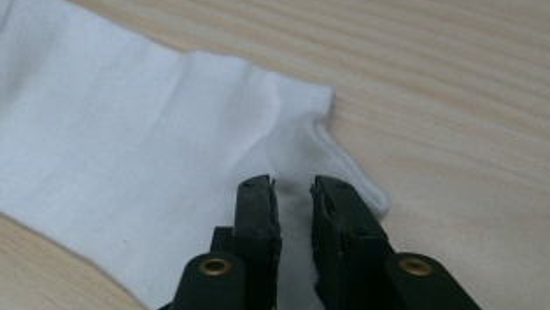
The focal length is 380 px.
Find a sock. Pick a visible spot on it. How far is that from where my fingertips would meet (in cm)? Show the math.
Where the fingertips would meet: pixel (288, 205), depth ≈ 11.2 cm
Sock: pixel (100, 132), depth ≈ 13.5 cm
Ahead = object depth − fingertip depth = 13.5 − 11.2 = 2.3 cm
Right of the fingertips ≈ -6.5 cm
Down from the fingertips ≈ -2.5 cm
Straight-line distance = √(ahead² + right² + down²) = √(2.3² + (-6.5)² + (-2.5)²) = 7.3 cm
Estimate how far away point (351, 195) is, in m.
0.085
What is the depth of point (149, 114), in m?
0.135
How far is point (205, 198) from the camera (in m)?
0.107
